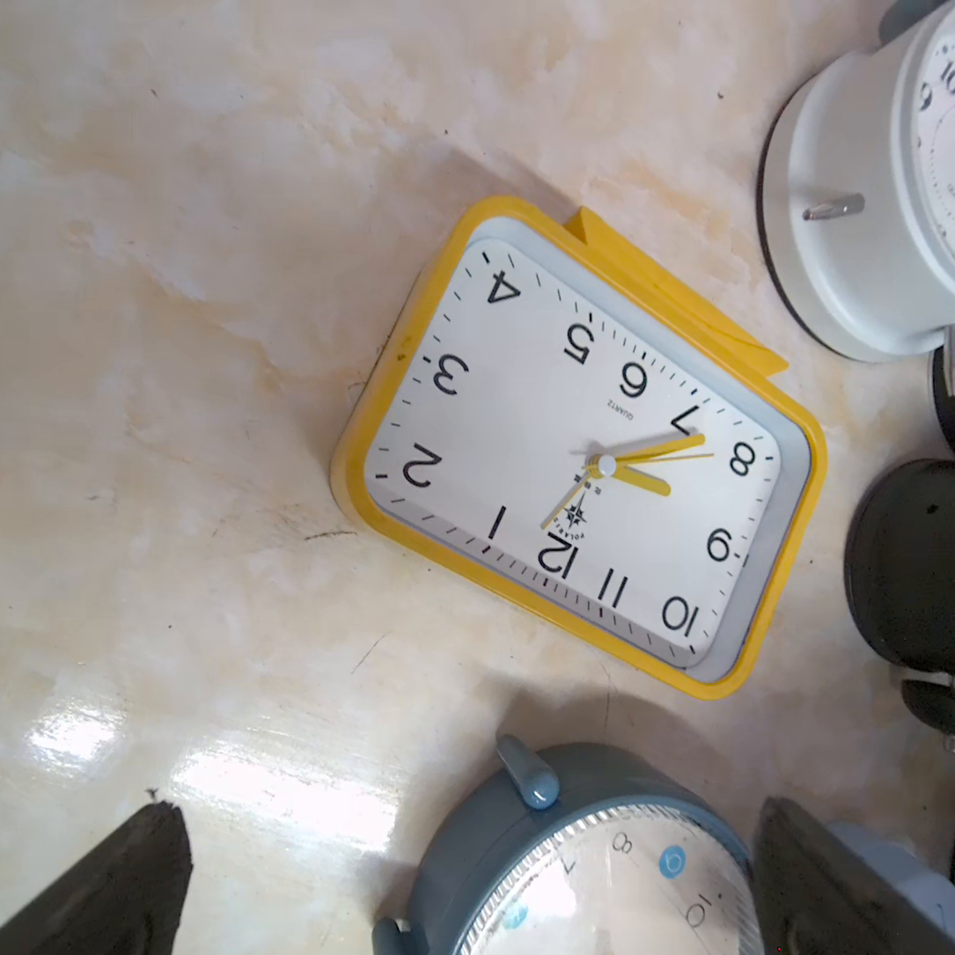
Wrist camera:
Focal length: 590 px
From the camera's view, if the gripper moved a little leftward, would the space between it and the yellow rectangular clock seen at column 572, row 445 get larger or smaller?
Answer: larger
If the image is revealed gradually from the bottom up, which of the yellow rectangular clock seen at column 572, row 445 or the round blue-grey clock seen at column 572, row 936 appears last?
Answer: the yellow rectangular clock
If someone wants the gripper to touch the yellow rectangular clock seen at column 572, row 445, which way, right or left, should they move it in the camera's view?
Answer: right
